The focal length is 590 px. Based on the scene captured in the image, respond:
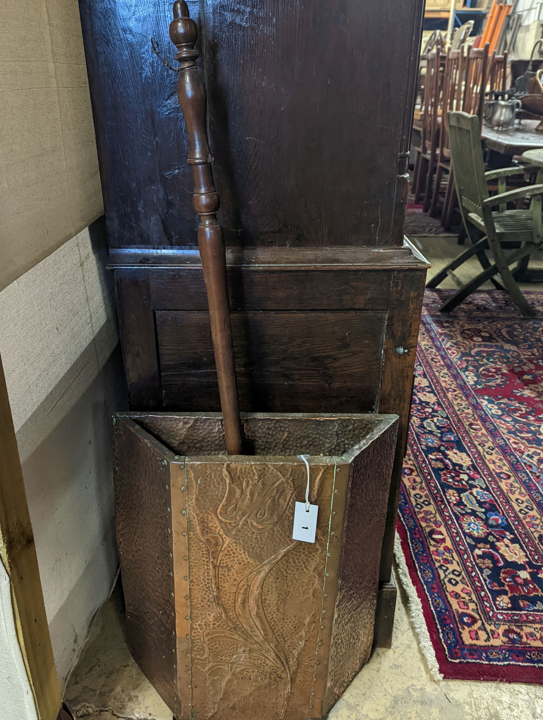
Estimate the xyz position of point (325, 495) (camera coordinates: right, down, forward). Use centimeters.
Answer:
(10, 25, 109)

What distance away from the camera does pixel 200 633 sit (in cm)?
118

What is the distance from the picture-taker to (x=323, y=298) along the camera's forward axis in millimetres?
1209

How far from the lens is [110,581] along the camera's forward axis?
164cm

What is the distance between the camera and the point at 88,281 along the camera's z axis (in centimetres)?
131

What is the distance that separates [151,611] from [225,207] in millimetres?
868

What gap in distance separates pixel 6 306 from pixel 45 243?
129 mm

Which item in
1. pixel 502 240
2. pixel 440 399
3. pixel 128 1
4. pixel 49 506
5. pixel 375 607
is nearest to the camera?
pixel 128 1

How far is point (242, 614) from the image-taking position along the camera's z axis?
1168 mm

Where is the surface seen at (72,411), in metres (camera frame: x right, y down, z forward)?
(-0.44, 0.11, 1.29)

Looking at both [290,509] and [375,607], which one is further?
[375,607]

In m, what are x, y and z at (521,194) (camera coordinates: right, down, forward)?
(1.41, -0.94, 3.33)

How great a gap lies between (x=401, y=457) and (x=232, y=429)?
0.44m

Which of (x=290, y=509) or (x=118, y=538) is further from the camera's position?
(x=118, y=538)

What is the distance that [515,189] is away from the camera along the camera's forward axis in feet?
12.0

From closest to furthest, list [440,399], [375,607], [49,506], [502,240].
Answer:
[49,506] < [375,607] < [440,399] < [502,240]

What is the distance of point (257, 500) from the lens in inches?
42.7

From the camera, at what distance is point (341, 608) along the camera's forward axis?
1.23 meters

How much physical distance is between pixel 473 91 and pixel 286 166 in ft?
13.7

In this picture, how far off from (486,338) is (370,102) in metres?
2.43

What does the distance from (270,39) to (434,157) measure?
4.80 m

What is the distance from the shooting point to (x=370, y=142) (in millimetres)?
1110

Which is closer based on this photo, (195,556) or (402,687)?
(195,556)
